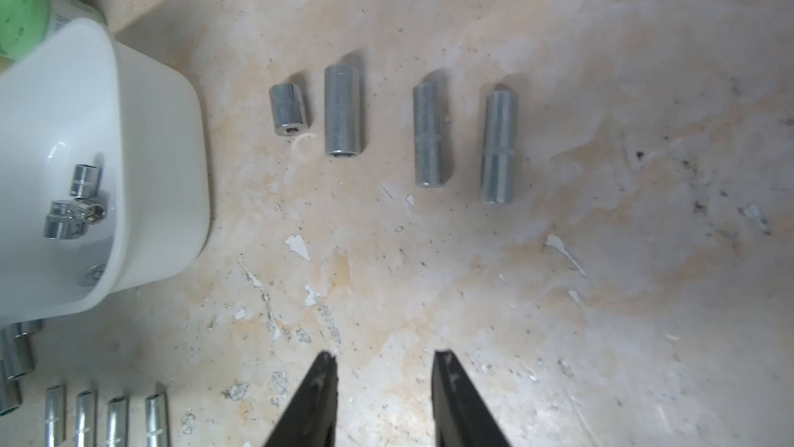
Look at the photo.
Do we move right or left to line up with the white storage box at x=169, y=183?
Left.
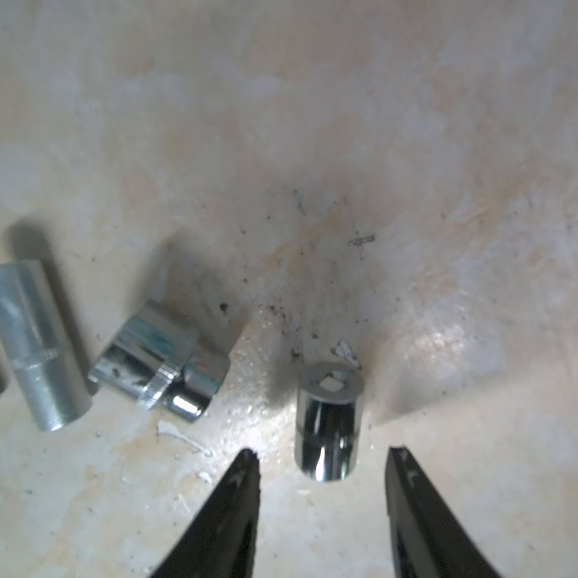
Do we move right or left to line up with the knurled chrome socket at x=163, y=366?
Left.
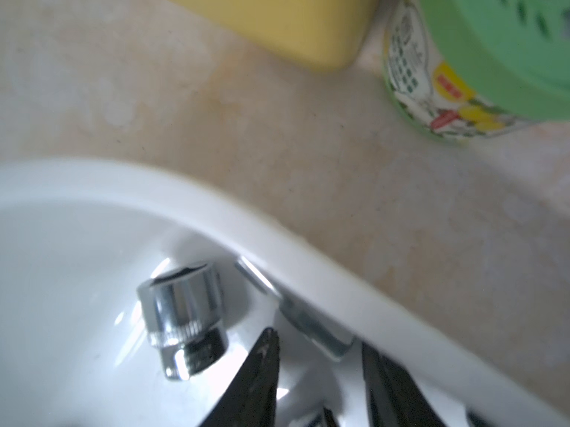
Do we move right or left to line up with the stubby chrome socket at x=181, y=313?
Left.
